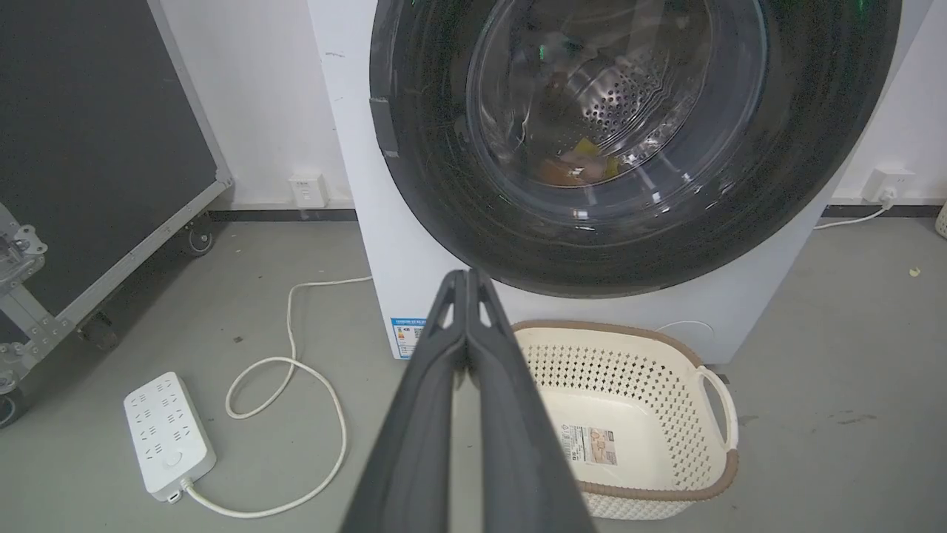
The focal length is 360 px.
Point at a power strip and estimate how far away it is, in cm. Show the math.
Position in the image: (175, 454)
Opposite edges: (136, 452), (201, 424)
Size in the image = sqrt((201 - 136)^2 + (452 - 424)^2) = 71 px
Physical size: about 10.7 cm
Depth = focal length * physical size / size in the image = 360 * 10.7 / 71 = 54.3 cm
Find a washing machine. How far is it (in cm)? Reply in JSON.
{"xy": [600, 143], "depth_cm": 44.4}
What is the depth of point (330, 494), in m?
0.528
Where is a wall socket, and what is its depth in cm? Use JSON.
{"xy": [307, 186], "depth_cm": 107.5}
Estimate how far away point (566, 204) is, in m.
0.485
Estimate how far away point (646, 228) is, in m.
0.448
